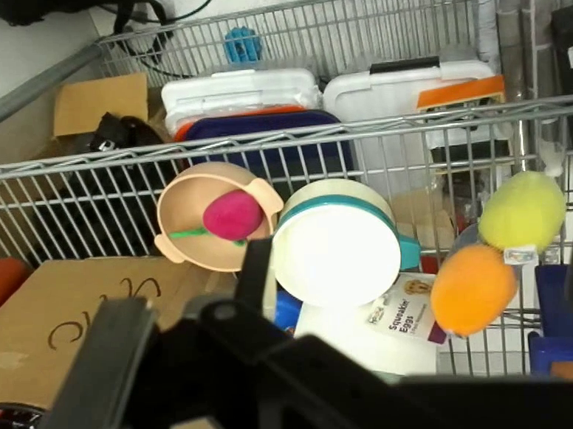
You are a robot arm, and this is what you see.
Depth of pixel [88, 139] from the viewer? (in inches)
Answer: 41 inches
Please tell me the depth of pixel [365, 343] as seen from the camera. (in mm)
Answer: 514 millimeters
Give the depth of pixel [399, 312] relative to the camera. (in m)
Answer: 0.54 meters
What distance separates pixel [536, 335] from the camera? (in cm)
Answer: 46 centimeters
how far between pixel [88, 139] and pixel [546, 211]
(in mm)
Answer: 854 millimeters
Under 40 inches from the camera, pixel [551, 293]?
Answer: Yes
